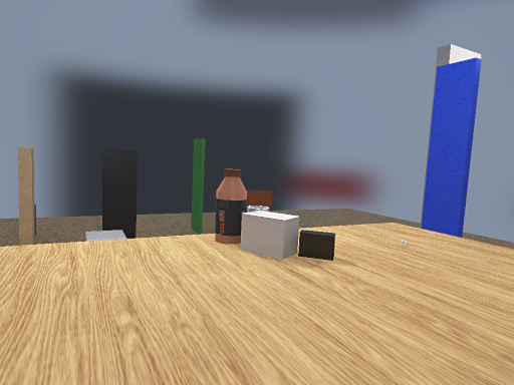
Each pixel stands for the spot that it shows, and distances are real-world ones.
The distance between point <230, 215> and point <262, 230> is 8.1 centimeters.
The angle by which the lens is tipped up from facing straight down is 85 degrees.
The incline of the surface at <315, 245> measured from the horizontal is 90 degrees.
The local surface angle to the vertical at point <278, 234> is 0 degrees.
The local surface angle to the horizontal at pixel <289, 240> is 90 degrees.
